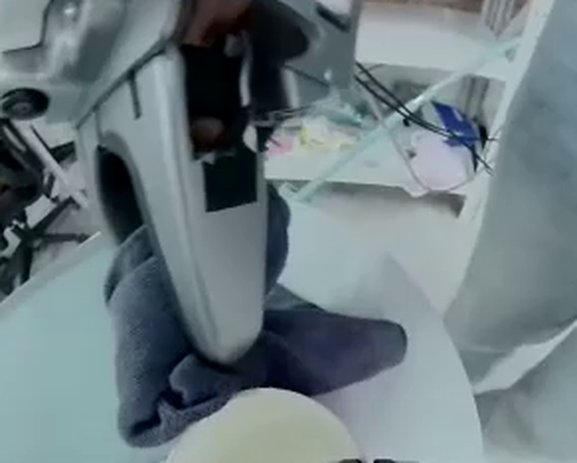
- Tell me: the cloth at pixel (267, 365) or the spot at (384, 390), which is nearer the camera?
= cloth at pixel (267, 365)
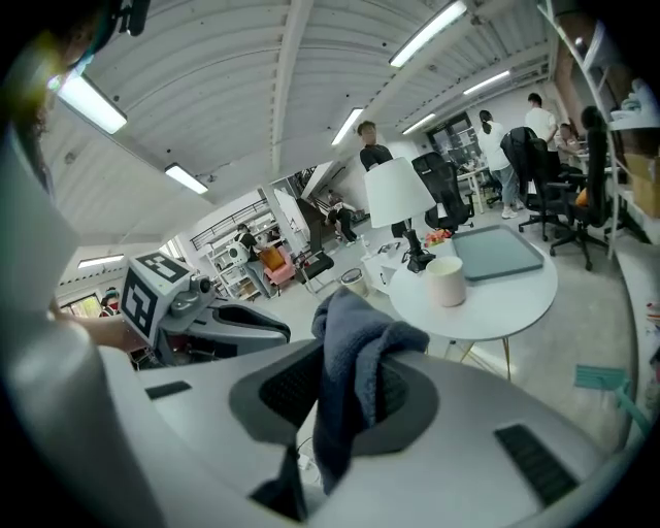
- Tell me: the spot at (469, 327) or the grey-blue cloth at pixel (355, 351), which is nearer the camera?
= grey-blue cloth at pixel (355, 351)
